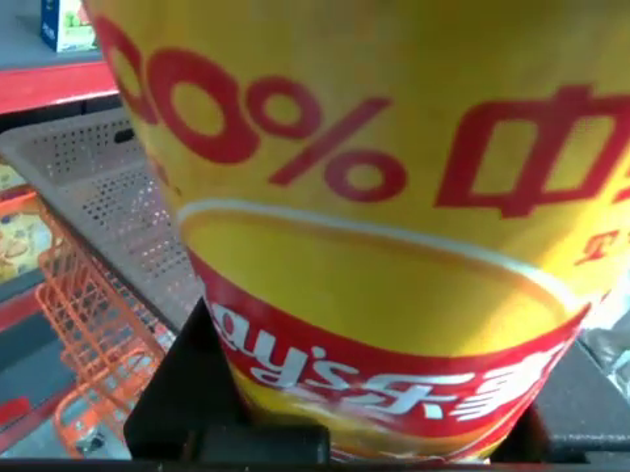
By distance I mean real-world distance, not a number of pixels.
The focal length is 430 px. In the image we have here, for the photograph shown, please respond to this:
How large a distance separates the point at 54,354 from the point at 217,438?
97.9 cm

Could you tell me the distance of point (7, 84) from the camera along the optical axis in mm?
447

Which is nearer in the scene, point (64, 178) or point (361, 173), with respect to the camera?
point (361, 173)

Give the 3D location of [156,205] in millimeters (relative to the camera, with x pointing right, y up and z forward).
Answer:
(-205, 40, 566)

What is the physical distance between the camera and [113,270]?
0.416 metres

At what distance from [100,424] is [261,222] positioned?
3.386 ft

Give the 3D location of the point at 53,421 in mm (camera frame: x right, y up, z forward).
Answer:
(-527, -374, 888)

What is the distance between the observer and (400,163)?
38mm

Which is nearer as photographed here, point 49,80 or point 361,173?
point 361,173

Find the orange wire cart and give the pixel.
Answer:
[97,328]

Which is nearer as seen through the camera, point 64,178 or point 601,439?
point 601,439

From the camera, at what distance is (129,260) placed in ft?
1.391

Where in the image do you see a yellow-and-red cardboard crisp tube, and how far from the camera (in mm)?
(373, 171), 40 mm

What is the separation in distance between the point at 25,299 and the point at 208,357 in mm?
771

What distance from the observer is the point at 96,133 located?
535 millimetres

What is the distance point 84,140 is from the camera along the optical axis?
525mm

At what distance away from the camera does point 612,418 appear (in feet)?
0.240

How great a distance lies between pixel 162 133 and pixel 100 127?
56.2 cm

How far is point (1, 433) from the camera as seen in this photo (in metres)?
0.823
